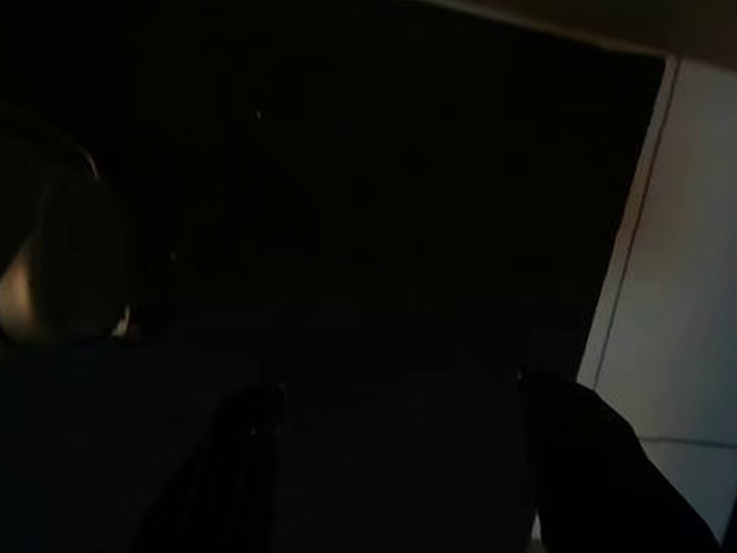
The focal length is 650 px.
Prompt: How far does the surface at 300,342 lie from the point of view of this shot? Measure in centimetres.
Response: Roughly 65.8 centimetres

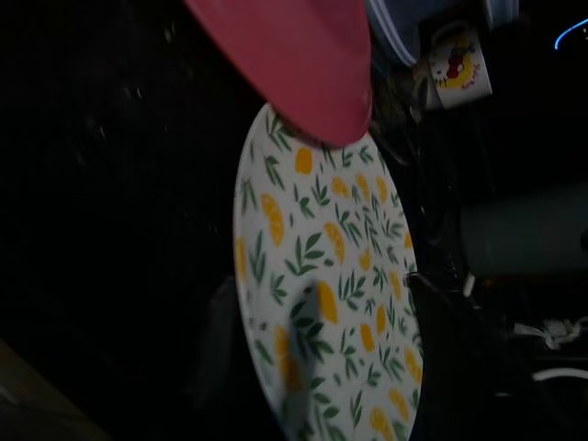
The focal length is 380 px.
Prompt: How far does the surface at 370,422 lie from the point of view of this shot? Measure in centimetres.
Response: Roughly 18.0 centimetres

